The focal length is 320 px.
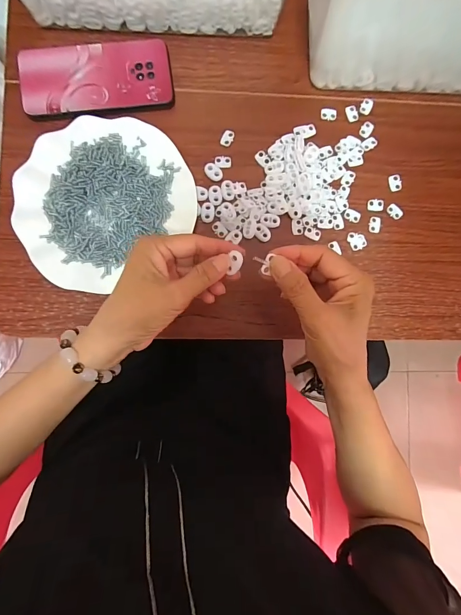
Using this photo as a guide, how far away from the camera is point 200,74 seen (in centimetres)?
38.1

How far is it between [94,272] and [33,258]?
61mm

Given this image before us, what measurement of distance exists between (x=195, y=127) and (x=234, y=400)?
332 millimetres

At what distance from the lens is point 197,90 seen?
1.230 ft

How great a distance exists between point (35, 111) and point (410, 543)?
1.898ft

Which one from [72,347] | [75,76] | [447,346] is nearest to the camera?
[72,347]

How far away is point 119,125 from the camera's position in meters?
0.350

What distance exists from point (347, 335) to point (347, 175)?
221mm

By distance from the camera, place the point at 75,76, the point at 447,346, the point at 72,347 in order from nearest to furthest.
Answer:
the point at 72,347
the point at 75,76
the point at 447,346

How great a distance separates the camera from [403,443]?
891 millimetres

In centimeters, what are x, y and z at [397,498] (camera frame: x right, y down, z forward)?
(17.0, 19.5, 32.8)

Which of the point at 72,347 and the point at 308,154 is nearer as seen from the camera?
the point at 72,347

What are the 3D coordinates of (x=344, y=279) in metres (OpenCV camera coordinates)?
(0.093, -0.023, 0.262)

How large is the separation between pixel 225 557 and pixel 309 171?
1.435ft

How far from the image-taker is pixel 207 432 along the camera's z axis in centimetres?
39.5

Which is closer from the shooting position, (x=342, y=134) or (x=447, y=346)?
(x=342, y=134)

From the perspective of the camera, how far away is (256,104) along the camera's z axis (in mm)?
378

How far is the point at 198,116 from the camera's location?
0.371 metres

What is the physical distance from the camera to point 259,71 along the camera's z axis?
0.383m

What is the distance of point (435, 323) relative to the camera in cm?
38.3

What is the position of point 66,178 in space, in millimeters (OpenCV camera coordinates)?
(-175, -137, 343)

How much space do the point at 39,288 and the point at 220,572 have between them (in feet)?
1.183
